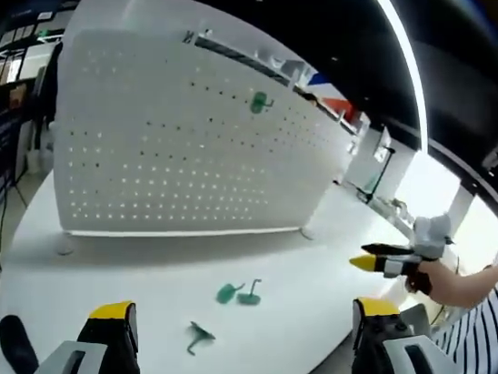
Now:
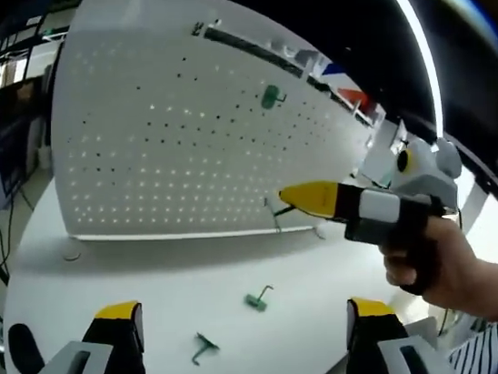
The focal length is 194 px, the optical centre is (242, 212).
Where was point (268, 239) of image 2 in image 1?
[256, 239]
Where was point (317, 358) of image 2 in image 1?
[311, 349]
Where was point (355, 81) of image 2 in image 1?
[340, 91]
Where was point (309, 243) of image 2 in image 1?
[296, 243]
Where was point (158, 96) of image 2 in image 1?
[154, 99]
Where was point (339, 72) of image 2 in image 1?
[324, 82]
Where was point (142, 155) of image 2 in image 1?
[138, 153]
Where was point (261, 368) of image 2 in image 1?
[256, 359]
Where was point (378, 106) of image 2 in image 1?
[363, 114]
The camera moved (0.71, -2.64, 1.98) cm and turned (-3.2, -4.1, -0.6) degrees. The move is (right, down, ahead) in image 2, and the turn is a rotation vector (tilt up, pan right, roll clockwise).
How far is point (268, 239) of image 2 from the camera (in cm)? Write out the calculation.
In image 1: (256, 239)
Lens distortion: small
Corrected for the turn = (256, 239) rotated by (3.2, 4.1, 0.6) degrees = (270, 228)
Disparity in y = 228 - 239 = -11 px
Pixels from centre = 228 - 212 = 16 px
Depth = (focal length × move down - pixels from centre × move ahead) / disparity = (194 × (-2.64) - 16 × 1.98) / (-11) = (-512.16 - 31.68) / (-11) = -543.84 / (-11) = 49.4 cm
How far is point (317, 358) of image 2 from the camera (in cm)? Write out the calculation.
In image 1: (311, 349)
Lens distortion: too large to triangulate
Depth ≈ 25.5 cm
